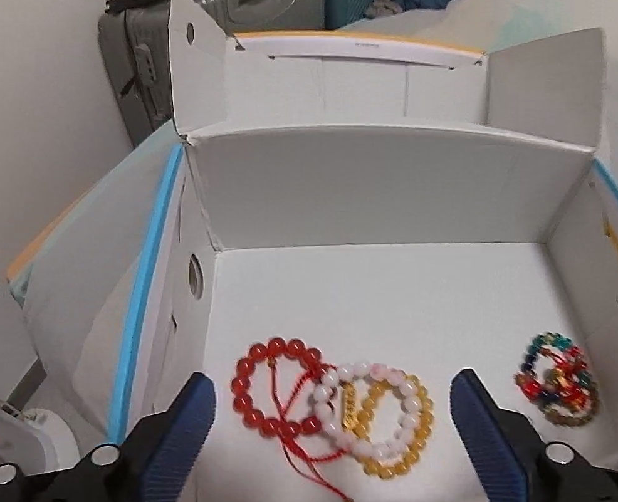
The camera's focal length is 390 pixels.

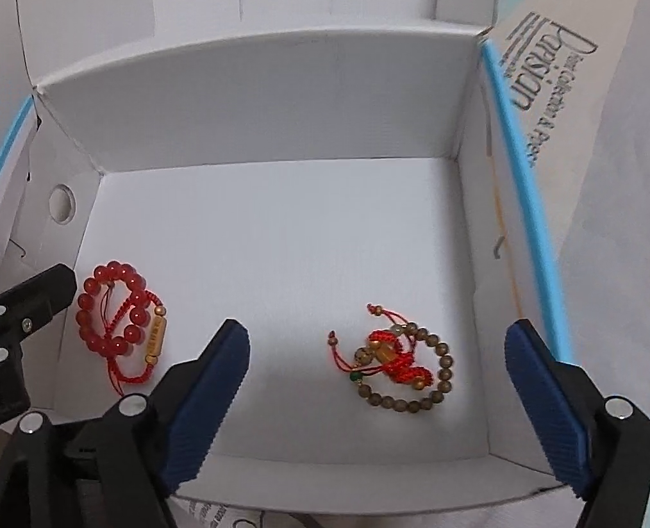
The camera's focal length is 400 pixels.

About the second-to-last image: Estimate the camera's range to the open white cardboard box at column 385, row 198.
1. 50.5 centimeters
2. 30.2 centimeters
2
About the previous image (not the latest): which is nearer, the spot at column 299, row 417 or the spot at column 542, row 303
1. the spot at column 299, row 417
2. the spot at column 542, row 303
1
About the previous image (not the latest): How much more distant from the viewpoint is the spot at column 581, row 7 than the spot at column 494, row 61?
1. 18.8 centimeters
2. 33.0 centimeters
2
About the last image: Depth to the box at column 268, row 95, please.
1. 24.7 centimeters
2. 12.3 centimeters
1
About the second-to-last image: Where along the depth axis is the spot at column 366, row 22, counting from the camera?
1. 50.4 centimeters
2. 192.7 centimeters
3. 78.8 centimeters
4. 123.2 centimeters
3
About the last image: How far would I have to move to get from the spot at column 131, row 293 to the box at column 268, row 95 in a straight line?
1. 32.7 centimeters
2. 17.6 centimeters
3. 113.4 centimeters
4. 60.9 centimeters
2
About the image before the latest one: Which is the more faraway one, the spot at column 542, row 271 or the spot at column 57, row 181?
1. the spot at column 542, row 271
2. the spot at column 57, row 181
2
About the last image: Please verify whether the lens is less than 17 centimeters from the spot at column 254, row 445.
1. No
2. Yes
1
